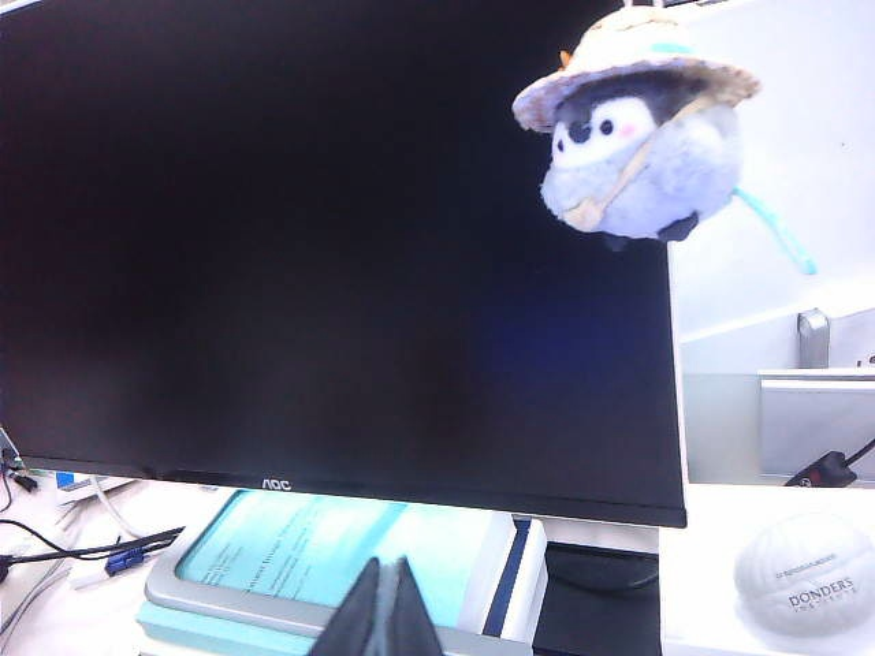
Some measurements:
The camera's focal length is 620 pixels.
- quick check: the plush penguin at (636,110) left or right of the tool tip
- The answer is right.
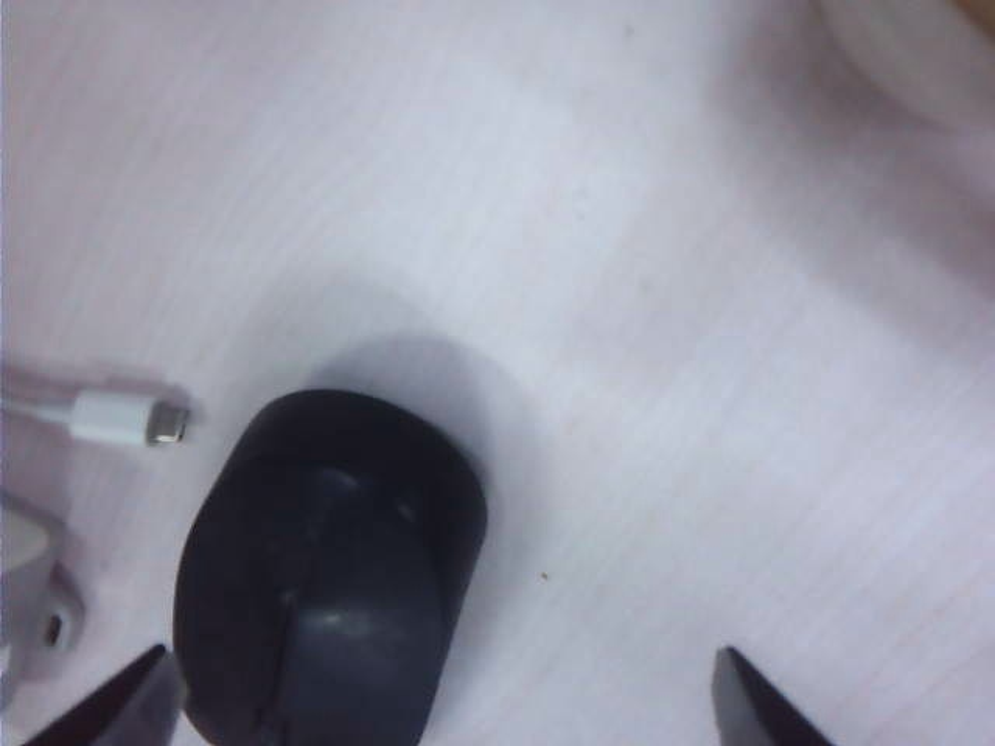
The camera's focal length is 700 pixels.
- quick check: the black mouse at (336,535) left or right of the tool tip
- The answer is left.
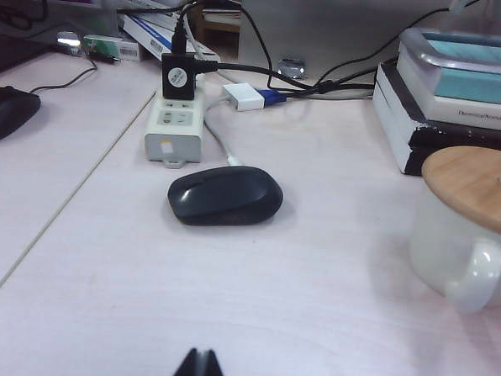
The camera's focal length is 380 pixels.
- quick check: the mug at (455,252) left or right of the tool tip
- The answer is right.
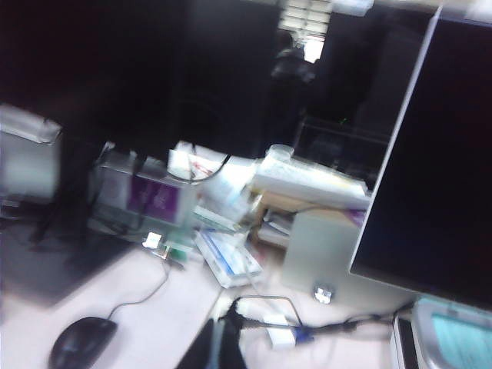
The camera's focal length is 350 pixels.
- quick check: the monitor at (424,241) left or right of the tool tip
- The answer is right.
